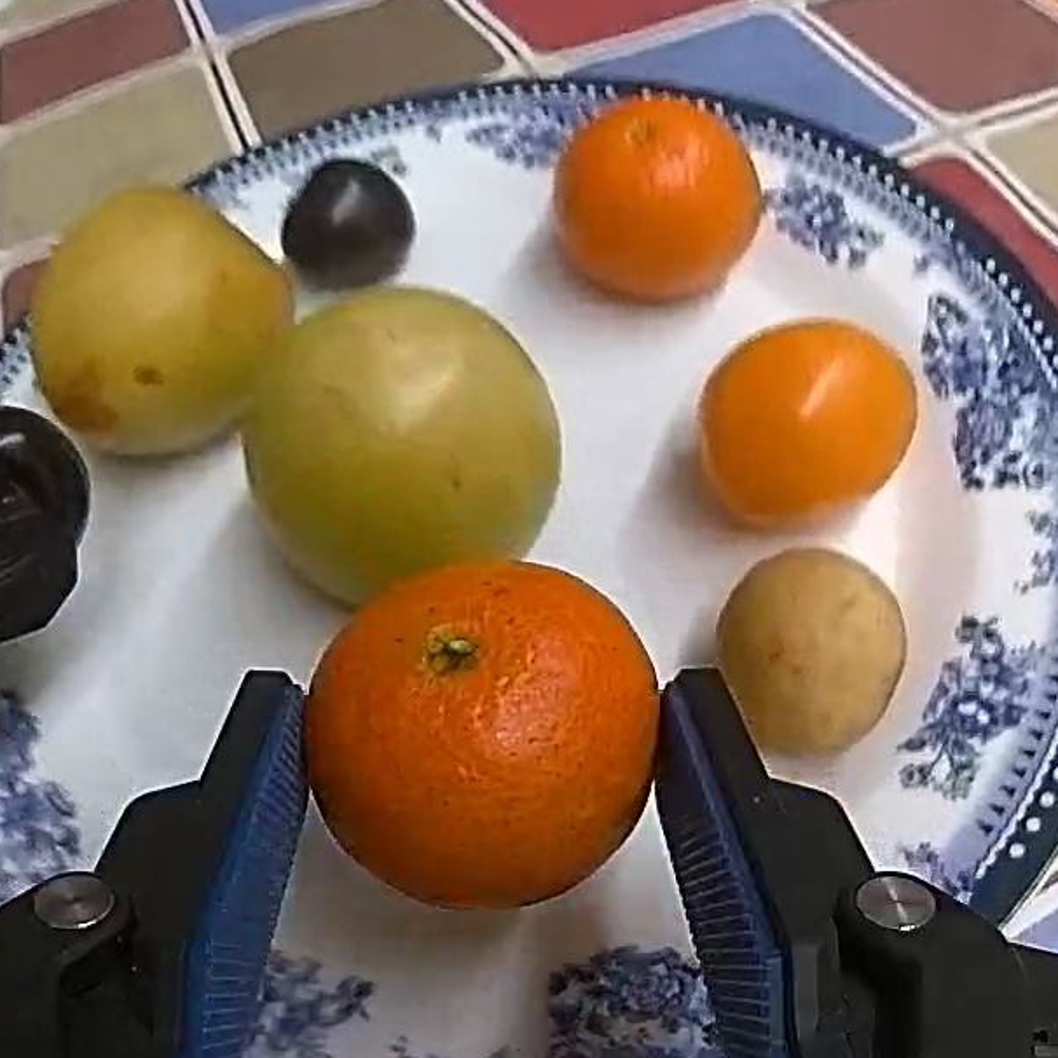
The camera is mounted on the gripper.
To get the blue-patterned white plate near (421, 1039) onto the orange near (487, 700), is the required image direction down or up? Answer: Up.
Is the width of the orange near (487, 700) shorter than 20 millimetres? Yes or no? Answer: No.
